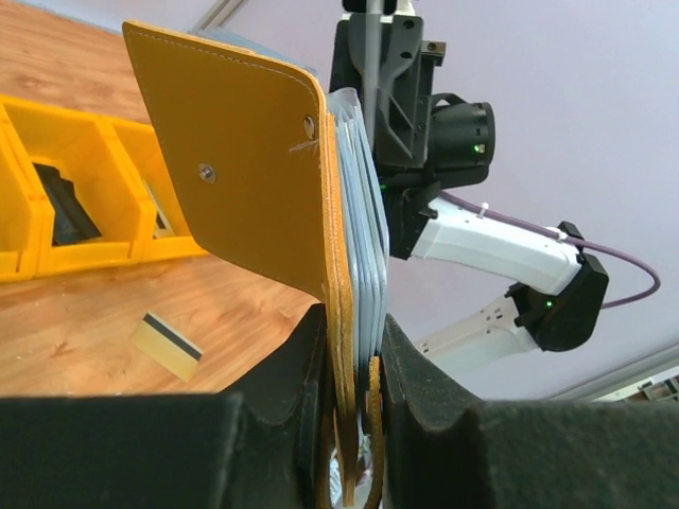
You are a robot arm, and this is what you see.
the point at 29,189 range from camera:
0.431 meters
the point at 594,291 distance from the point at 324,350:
0.448 meters
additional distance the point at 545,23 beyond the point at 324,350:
0.640 meters
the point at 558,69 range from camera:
0.749 meters
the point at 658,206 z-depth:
0.727 meters
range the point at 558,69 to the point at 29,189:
0.768 meters
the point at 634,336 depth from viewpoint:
0.777 meters
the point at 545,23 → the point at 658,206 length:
0.355 meters
